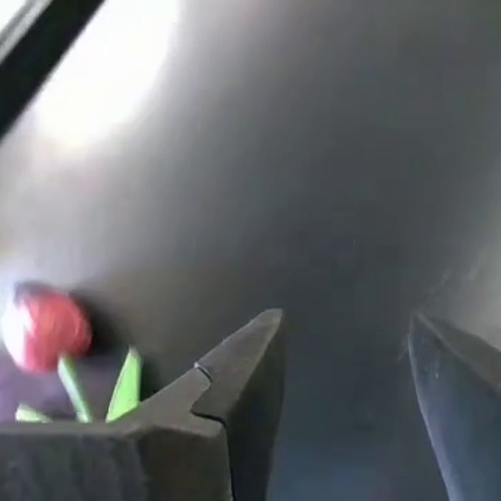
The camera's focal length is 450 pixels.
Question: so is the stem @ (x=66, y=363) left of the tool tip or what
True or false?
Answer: true

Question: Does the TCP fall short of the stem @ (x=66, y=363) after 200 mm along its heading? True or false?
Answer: false

